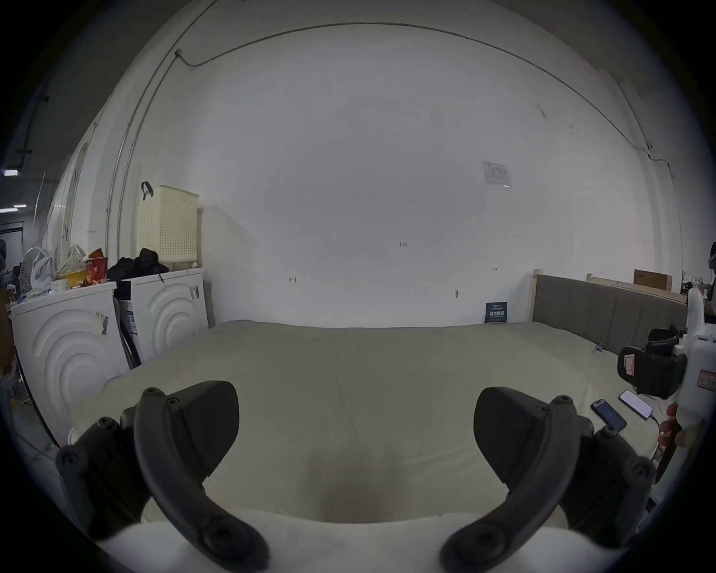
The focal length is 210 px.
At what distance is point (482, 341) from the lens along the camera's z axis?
87.3cm

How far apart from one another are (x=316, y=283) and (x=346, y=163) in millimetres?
734

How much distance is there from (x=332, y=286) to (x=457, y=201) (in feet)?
2.963

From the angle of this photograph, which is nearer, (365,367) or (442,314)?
(365,367)

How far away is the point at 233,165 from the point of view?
44.17 inches

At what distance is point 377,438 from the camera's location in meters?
0.381

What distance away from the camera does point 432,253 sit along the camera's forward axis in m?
1.161

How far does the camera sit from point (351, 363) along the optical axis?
29.08 inches

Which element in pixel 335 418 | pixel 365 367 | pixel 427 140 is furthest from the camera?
pixel 427 140

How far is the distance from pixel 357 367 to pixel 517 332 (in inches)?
35.49

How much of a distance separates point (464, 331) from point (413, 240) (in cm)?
58.4

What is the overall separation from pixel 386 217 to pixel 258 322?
1013 millimetres

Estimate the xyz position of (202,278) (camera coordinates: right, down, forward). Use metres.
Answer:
(-0.979, -0.054, 1.095)

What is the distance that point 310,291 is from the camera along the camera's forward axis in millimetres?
1213

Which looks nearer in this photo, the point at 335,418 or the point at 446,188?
the point at 335,418

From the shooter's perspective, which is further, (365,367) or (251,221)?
(251,221)

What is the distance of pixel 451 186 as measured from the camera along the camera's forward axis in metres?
1.103

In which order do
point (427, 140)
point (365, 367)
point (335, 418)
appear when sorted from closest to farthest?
point (335, 418) → point (365, 367) → point (427, 140)

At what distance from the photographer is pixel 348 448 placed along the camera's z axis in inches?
13.85

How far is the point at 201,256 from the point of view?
3.969ft

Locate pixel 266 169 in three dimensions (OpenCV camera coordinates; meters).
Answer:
(-0.582, -0.748, 1.124)

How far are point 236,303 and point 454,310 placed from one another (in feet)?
4.545

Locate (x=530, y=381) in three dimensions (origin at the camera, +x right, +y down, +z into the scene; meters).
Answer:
(0.564, 0.309, 0.497)
